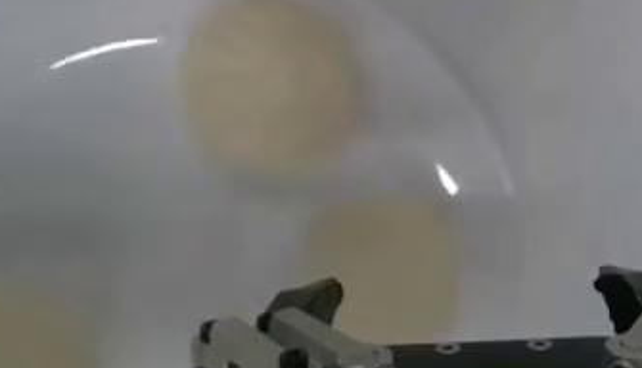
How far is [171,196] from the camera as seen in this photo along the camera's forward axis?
30.1 centimetres

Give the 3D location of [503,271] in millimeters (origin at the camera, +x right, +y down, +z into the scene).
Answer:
(105, 50, 355)

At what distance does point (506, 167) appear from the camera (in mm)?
365

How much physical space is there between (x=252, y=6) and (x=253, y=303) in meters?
0.140

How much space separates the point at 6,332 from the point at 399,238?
0.571ft

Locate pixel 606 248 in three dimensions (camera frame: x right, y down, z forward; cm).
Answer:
(18.6, 4.3, 39.1)

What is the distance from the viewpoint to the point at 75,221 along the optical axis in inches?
11.33

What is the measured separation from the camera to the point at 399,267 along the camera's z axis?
0.332 m

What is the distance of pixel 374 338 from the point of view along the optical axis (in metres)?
0.324

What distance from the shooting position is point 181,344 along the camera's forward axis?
297 mm

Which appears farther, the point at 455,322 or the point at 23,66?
the point at 455,322

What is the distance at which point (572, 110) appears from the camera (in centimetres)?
39.6

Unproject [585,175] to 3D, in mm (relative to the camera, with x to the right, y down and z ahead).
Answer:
(173, -5, 393)

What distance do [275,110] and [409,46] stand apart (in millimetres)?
87

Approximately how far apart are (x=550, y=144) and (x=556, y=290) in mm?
91

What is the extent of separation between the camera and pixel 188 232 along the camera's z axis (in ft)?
0.992

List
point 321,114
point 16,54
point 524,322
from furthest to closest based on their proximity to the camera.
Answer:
point 524,322
point 321,114
point 16,54

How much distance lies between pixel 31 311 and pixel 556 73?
317mm

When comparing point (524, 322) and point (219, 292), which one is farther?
point (524, 322)

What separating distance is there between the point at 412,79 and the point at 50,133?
172 mm

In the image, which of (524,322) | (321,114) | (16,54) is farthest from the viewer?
(524,322)

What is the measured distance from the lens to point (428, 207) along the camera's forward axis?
0.340 metres

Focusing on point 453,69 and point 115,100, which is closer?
point 115,100
